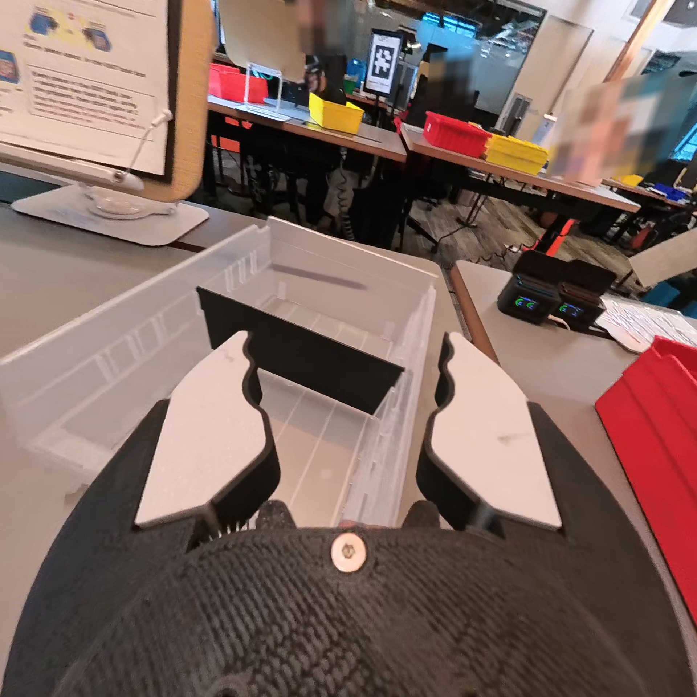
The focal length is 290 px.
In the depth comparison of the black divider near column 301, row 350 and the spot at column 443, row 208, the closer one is the black divider near column 301, row 350.
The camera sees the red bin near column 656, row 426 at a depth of 28 cm.
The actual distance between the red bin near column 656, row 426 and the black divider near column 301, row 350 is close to 34 cm.
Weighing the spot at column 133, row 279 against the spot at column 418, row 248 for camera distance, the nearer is the spot at column 133, row 279.
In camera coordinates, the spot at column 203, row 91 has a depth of 33 cm.
